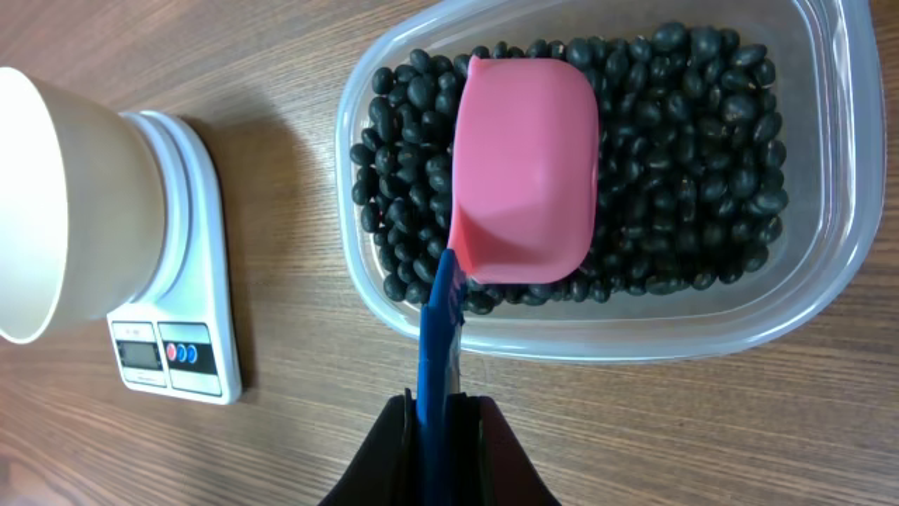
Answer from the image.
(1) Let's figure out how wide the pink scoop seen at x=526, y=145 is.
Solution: Roughly 4.1 cm
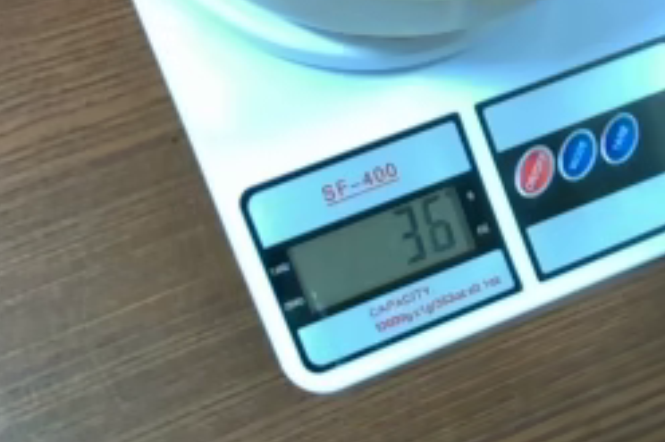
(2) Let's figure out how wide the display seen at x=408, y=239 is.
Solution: Roughly 1.9 cm
